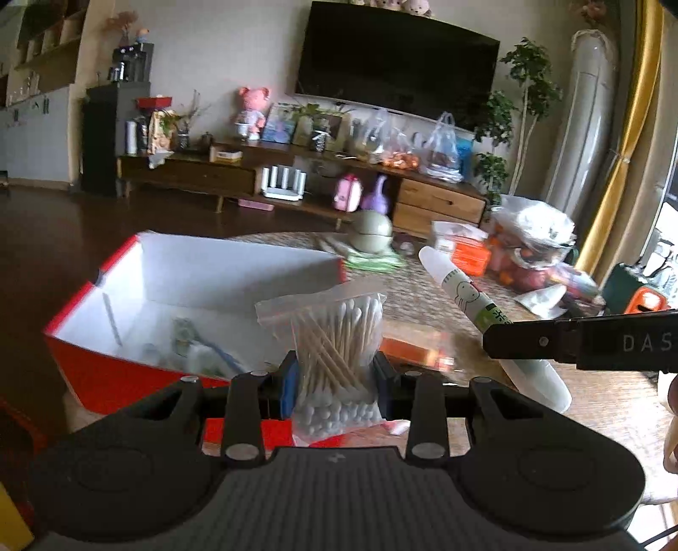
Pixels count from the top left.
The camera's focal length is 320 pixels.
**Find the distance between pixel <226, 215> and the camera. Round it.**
1.9m

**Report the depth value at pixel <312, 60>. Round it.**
1.6m

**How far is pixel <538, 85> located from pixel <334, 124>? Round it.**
1.3m

